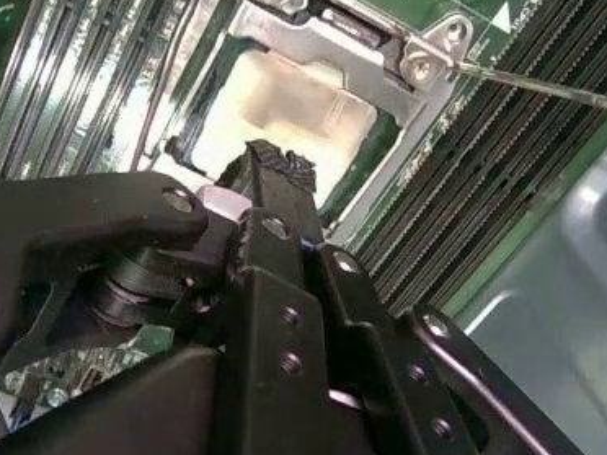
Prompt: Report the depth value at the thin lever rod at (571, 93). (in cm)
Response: 18.9

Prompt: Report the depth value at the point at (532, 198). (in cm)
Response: 21.1

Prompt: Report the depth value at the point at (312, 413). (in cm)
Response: 7.7

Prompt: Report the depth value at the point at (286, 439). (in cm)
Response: 7.0

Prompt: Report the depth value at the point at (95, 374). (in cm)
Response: 22.3

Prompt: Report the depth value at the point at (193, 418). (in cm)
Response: 7.5

